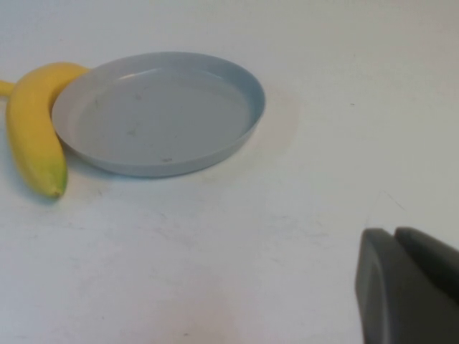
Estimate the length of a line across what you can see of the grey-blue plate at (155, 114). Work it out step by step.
Actual span ≈ 16.4 cm
Edge pixels: (51, 114), (261, 114)
Span in pixels = 261 - 51 = 210 px
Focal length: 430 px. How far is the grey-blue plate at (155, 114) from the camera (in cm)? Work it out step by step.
Distance = focal length * actual span / span in pixels = 430 * 16.4 / 210 = 33.6 cm
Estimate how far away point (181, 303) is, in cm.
23.7
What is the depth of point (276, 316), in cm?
23.2
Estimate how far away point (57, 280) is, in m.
0.25
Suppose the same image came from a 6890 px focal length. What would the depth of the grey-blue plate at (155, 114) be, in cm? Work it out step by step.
Distance = focal length * actual span / span in pixels = 6890 * 16.4 / 210 = 538.1 cm
